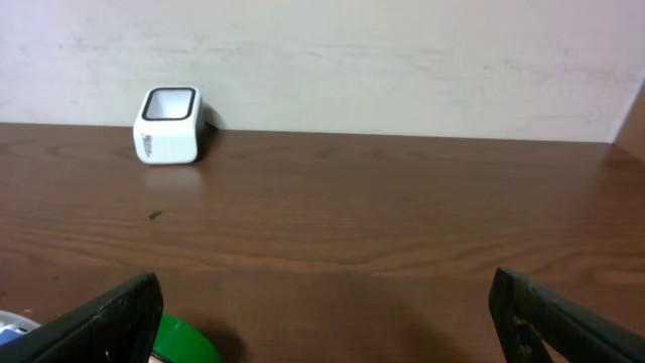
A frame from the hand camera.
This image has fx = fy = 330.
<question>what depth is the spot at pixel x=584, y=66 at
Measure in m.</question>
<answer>~0.542 m</answer>
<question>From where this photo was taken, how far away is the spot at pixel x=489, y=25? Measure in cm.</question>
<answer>~51.2 cm</answer>
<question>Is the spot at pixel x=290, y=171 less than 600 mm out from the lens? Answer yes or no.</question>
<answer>yes</answer>
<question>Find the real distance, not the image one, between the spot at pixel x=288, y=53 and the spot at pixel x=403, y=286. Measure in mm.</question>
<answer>~408 mm</answer>
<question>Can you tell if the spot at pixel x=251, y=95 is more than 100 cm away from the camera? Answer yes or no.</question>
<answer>no</answer>
